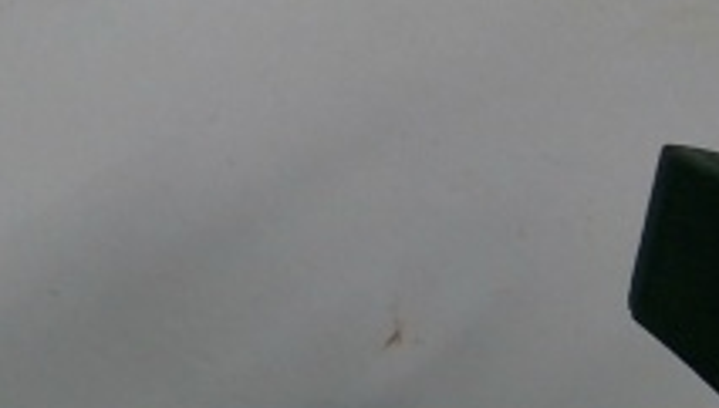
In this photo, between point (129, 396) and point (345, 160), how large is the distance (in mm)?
74

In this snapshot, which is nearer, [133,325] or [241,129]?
[133,325]

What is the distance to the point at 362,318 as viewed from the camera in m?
0.17

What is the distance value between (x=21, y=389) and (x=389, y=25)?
5.09 inches

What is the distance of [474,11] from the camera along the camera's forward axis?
20.3 centimetres

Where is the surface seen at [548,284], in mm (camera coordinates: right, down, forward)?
(40, 17, 172)

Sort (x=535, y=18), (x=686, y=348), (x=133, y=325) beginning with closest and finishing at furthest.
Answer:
(x=686, y=348) < (x=133, y=325) < (x=535, y=18)

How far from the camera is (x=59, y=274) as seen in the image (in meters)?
0.16

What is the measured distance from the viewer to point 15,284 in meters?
0.16

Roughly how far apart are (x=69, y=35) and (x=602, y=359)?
15.3 cm

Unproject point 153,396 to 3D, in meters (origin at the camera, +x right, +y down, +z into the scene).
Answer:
(-0.044, 0.041, 0.153)

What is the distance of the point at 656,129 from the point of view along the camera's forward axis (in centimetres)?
19.1

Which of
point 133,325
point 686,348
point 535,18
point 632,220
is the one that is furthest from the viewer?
point 535,18

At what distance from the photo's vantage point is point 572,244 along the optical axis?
176mm

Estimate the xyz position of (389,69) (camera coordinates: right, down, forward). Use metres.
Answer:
(0.007, -0.035, 0.193)

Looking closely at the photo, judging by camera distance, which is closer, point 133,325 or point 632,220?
point 133,325

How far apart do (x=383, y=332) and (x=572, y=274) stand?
4.4cm

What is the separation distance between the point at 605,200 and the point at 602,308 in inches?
1.04

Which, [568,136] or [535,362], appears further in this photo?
[568,136]

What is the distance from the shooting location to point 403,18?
0.20 metres

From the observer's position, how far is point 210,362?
0.16 m

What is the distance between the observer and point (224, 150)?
0.18m

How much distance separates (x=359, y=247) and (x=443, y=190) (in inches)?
0.99
